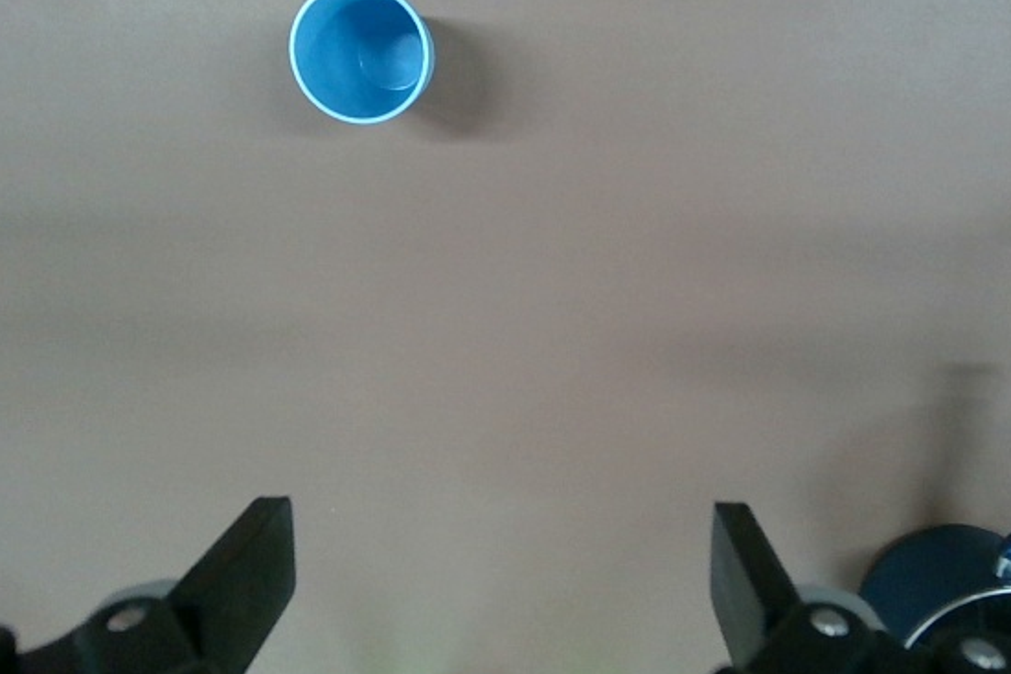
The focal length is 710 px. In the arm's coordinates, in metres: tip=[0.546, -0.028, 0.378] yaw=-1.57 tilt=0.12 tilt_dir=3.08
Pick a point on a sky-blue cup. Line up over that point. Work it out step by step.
Sky-blue cup: at (361, 44)
Going straight down, the gripper lands at: (540, 220)
Error right in the image ≈ -0.124 m
Error up in the image ≈ 0.128 m
Image right, in the arm's axes = (cos(yaw), sin(yaw)) = (cos(-1.57), sin(-1.57)) = (0.001, -1.000)
Image up, in the arm's axes = (-sin(yaw), cos(yaw)) = (1.000, 0.001)
Move = error right * image right + error up * image up = -0.124 * (0.001, -1.000) + 0.128 * (1.000, 0.001) = (0.128, 0.124) m
Goal = tip + move = (0.546, -0.028) + (0.128, 0.124) = (0.674, 0.096) m
Length of the move = sqrt(0.128^2 + 0.124^2) = 0.178 m
Lined up to begin with (within 0.02 m)? 0.178 >= 0.02, so no
